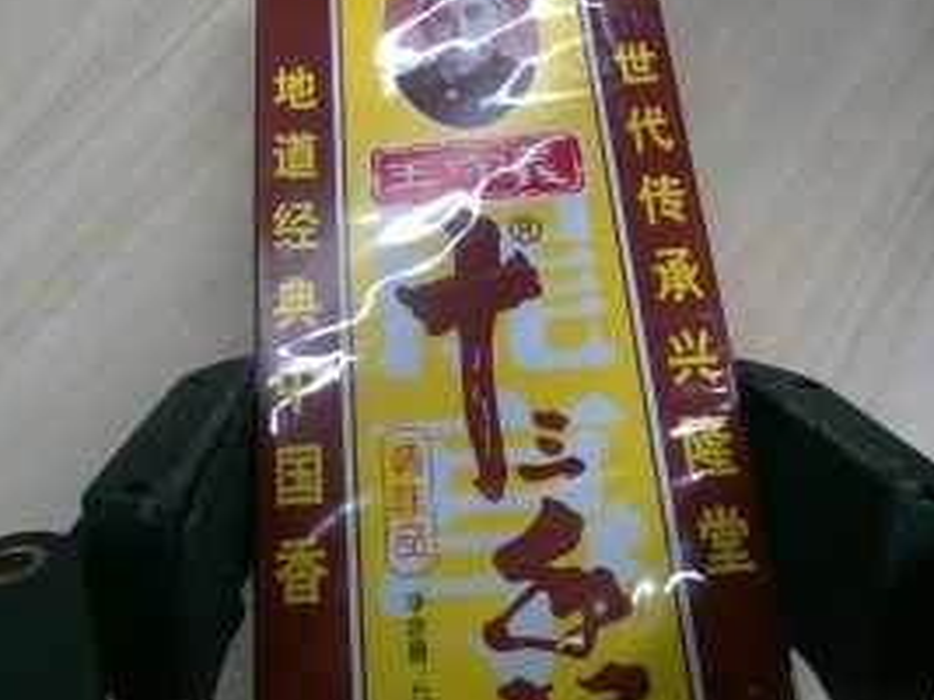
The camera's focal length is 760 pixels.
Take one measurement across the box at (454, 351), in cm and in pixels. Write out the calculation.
Physical span ≈ 5.2 cm
Edges: (257, 351), (729, 351)
Span in pixels = 729 - 257 = 472 px
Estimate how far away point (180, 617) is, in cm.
6.5
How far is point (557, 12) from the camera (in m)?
0.097
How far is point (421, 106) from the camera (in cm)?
9.3
